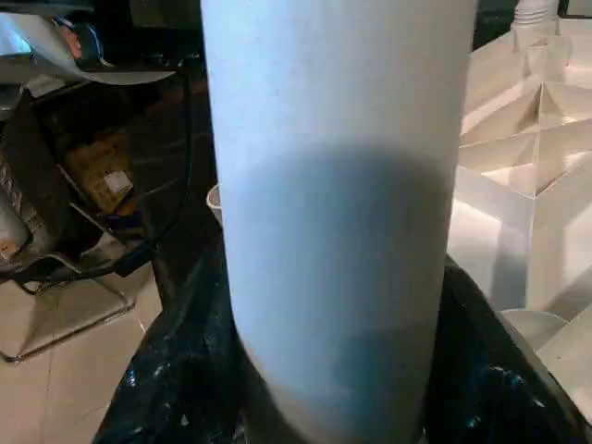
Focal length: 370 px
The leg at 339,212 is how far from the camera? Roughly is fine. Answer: 2 inches
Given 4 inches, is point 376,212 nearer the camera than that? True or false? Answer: true
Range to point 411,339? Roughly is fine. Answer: 3 inches
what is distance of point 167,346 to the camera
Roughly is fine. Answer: 2 inches
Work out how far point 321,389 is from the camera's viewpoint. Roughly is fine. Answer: 3 inches
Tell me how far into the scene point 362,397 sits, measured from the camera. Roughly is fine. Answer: 3 inches
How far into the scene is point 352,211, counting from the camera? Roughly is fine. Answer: 2 inches
